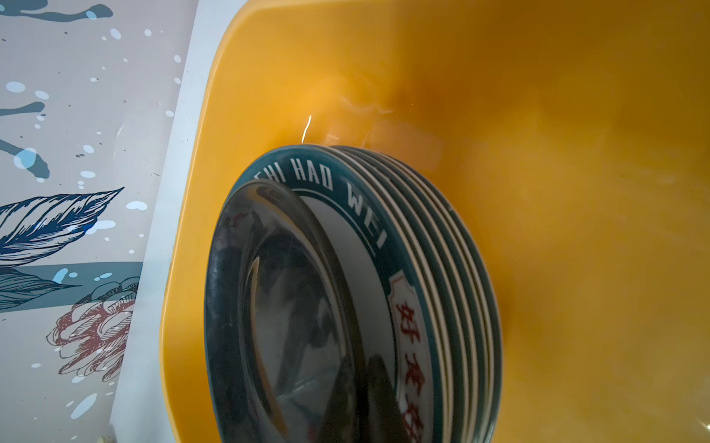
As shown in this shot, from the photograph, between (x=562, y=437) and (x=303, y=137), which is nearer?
(x=562, y=437)

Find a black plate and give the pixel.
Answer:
[280,291]

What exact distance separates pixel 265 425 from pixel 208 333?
69mm

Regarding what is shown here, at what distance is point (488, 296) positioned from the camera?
0.328 feet

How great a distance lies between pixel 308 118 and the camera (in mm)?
187

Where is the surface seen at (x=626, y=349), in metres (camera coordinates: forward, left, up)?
(0.091, -0.096, -0.042)

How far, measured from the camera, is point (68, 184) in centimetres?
40.7

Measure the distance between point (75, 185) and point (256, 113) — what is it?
17.01 inches

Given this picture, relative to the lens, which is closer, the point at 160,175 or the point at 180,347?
the point at 180,347

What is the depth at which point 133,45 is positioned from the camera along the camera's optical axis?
373 mm

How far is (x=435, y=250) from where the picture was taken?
9.2 cm

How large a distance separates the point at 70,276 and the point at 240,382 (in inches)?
20.27

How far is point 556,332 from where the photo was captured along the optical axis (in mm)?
104

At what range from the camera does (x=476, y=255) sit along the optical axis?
103 millimetres

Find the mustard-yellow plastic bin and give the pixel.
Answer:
(558, 149)

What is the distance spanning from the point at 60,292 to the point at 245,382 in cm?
53.8

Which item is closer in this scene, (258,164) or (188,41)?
(258,164)

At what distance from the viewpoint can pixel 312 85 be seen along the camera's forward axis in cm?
17.1

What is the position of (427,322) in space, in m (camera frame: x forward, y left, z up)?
(0.084, -0.023, -0.030)
